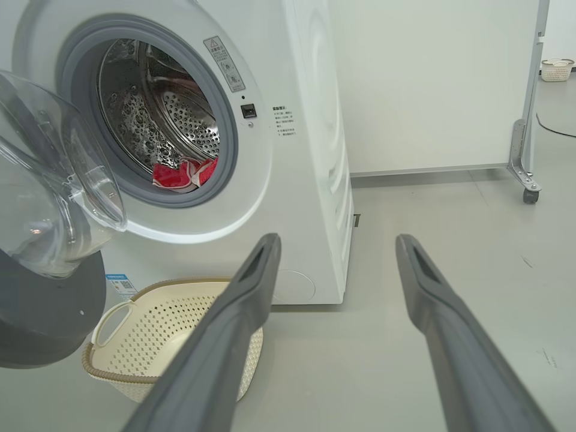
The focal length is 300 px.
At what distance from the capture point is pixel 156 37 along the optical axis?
1.344 ft

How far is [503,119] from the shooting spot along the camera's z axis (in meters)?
0.793

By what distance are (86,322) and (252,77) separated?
351mm

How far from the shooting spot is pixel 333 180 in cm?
56.6

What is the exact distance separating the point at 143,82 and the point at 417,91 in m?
0.702

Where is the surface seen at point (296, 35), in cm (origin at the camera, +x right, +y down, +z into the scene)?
(1.1, -23.3, 38.0)

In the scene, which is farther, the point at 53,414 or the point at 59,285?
the point at 53,414

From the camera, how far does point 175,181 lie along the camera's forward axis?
0.589 meters

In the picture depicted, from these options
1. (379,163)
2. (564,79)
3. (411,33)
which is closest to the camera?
(411,33)

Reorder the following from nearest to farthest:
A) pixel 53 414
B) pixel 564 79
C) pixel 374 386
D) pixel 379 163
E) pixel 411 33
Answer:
pixel 374 386 → pixel 53 414 → pixel 411 33 → pixel 379 163 → pixel 564 79

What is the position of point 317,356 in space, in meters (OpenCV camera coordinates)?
(0.052, 0.251, 0.531)

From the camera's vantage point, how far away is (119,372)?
535 mm

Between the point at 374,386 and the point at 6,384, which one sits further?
the point at 6,384

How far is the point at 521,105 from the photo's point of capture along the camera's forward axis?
2.498ft

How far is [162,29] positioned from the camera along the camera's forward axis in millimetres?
409

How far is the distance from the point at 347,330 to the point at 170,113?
2.023 ft

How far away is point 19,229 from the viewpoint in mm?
295

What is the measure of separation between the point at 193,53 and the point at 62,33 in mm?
192

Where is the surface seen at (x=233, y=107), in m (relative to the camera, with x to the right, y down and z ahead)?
(-0.078, -0.155, 0.437)

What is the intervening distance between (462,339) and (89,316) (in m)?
0.395

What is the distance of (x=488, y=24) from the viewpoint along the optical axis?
0.689 m

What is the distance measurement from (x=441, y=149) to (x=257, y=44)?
72.9 cm

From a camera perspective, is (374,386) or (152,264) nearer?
(374,386)
